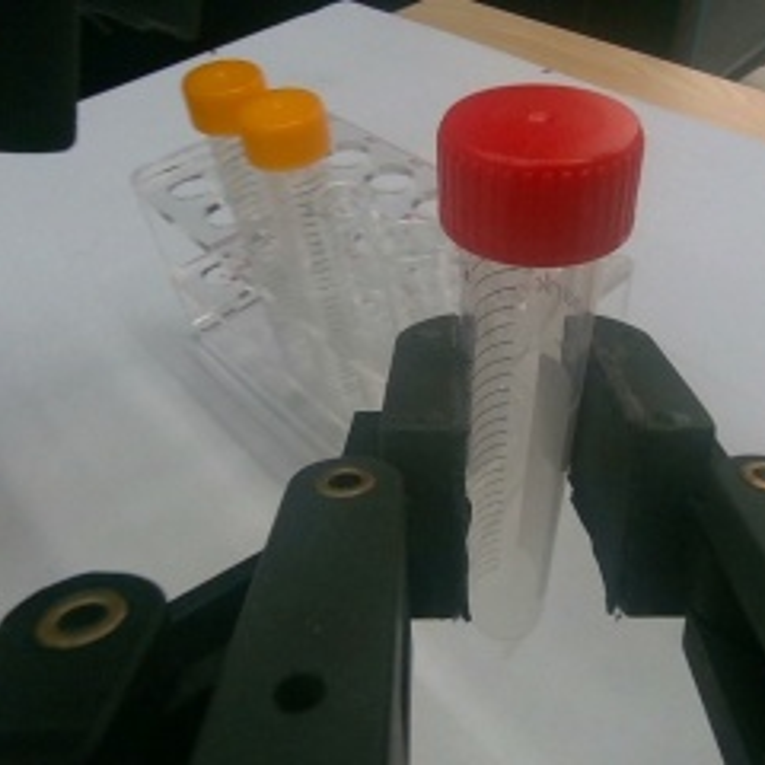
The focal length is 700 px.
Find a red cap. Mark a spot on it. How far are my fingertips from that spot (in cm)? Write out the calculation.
Where the fingertips would meet: at (522, 422), depth ≈ 11.2 cm
Red cap: at (540, 141), depth ≈ 6.3 cm
Ahead = object depth - fingertip depth = 6.3 - 11.2 = -4.9 cm
Right of the fingertips ≈ -0.2 cm
Down from the fingertips ≈ -2.8 cm
Straight-line distance = sqrt(ahead^2 + right^2 + down^2) = sqrt((-4.9)^2 + (-0.2)^2 + (-2.8)^2) = 5.6 cm
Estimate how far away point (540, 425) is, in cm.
8.7
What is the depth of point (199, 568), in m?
0.216
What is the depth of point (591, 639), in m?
0.197
